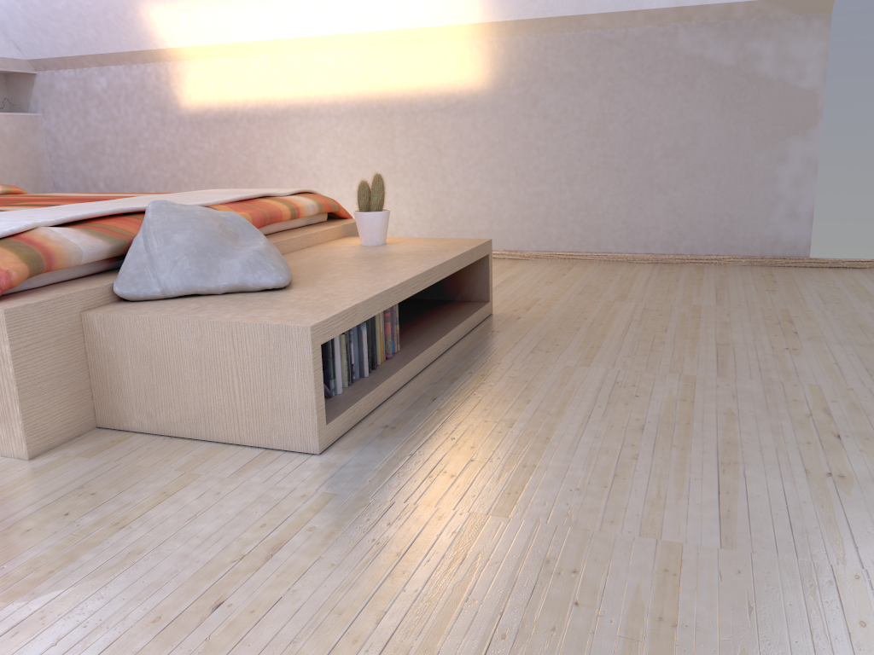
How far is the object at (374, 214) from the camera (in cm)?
293.9
